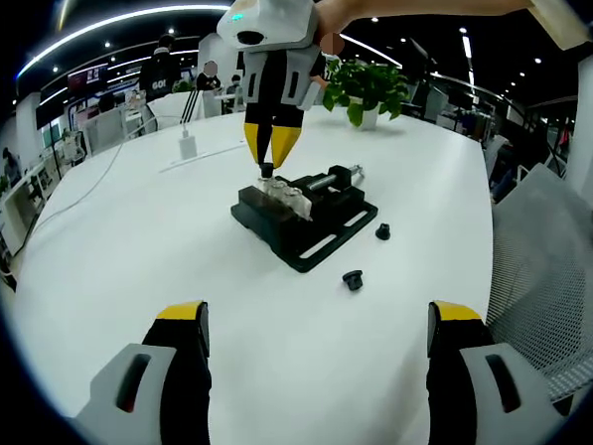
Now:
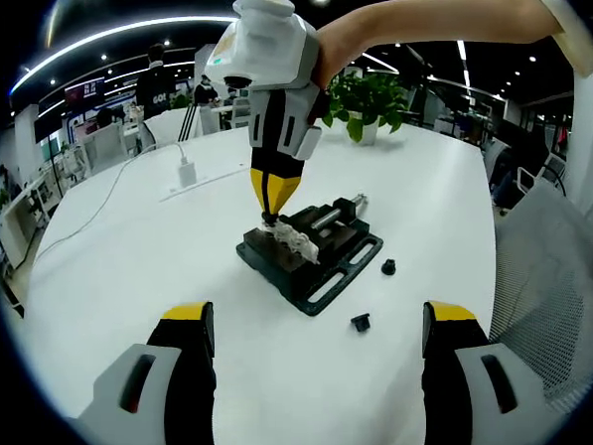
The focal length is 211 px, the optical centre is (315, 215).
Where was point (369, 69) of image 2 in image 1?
[373, 63]
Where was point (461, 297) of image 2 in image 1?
[457, 267]
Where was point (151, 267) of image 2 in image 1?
[145, 228]
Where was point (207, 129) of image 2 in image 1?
[208, 113]
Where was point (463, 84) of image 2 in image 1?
[467, 83]
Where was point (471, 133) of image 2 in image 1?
[473, 131]
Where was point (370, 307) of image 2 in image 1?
[363, 266]
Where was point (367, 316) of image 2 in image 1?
[359, 273]
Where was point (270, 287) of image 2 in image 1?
[262, 244]
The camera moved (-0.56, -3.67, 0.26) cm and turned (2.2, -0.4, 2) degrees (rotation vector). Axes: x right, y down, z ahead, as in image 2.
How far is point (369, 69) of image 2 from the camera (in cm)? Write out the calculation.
Same point in image 1: (373, 63)
Lens distortion: too large to triangulate
Estimated depth ≈ 461.2 cm
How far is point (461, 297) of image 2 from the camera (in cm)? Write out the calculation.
Same point in image 1: (457, 267)
Lens distortion: too large to triangulate
Estimated depth ≈ 19.9 cm
